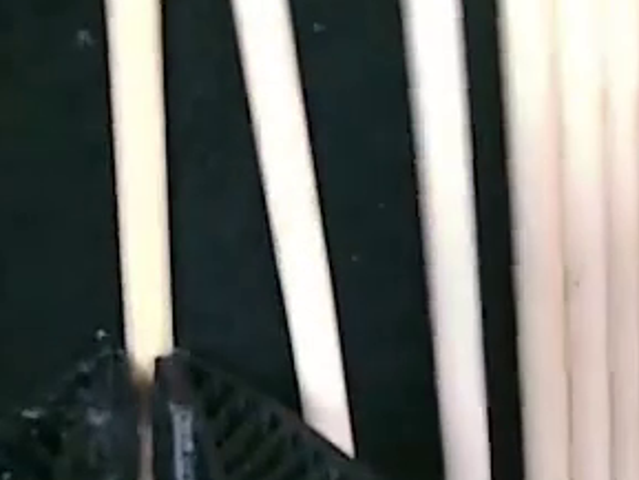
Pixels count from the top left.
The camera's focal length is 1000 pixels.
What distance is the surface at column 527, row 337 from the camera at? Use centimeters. 13.4 cm
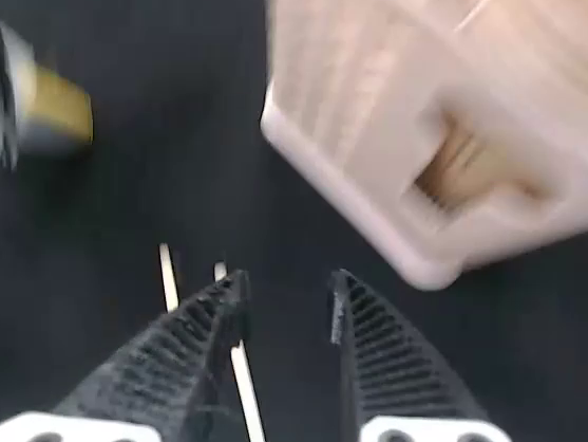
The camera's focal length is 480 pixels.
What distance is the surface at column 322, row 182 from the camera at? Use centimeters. 26.1 cm
